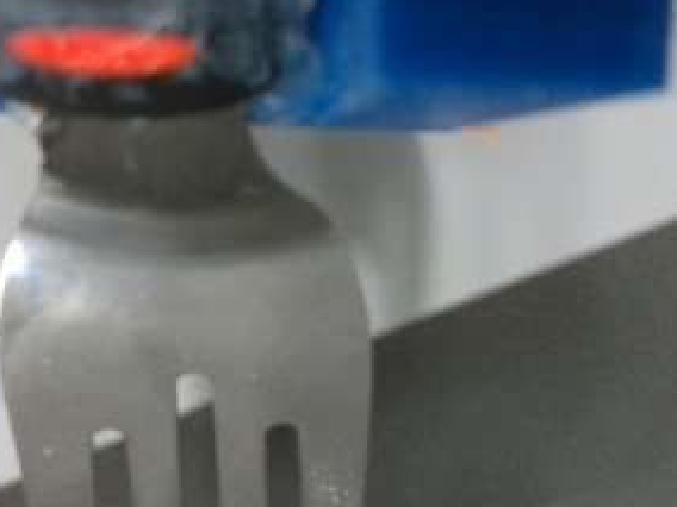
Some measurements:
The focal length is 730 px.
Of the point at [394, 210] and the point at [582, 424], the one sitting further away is the point at [582, 424].
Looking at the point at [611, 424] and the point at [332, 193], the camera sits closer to the point at [332, 193].
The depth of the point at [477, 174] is 116 mm.
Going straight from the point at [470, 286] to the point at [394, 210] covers 23 mm.
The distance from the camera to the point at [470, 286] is 131 mm.
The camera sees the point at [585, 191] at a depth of 120 mm.
